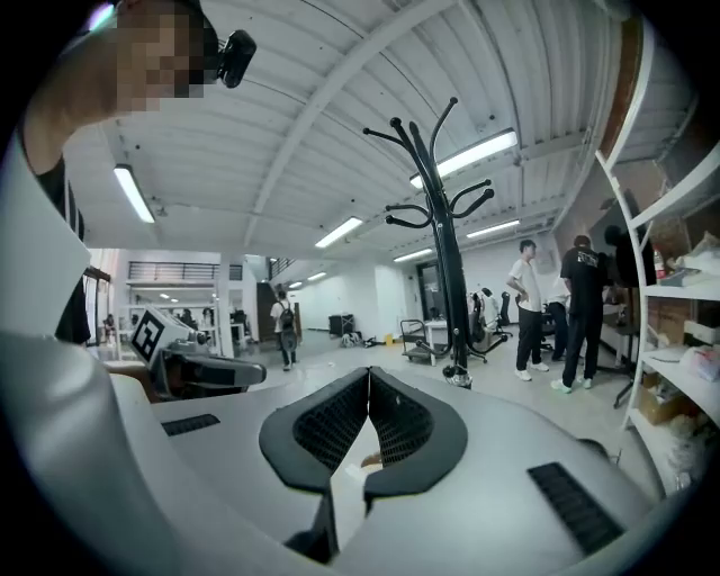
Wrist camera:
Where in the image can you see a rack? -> (443, 270)
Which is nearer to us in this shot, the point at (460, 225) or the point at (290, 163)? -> The point at (290, 163)
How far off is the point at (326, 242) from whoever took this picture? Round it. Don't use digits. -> Ten feet
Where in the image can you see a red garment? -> No red garment in view
